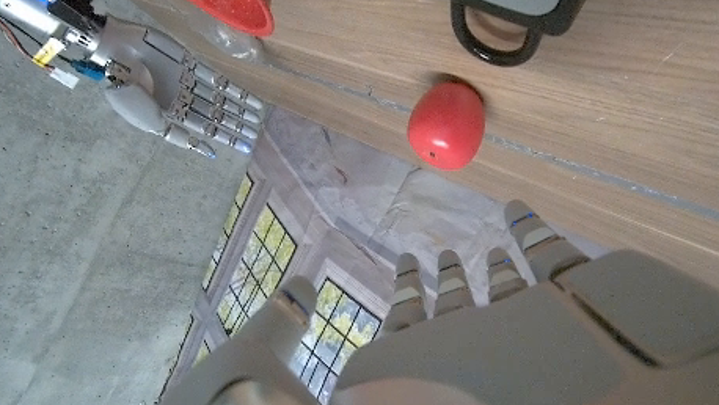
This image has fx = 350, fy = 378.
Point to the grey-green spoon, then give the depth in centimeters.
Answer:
No grey-green spoon in view, so I can't say.
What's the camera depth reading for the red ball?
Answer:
32.9 centimetres or so.
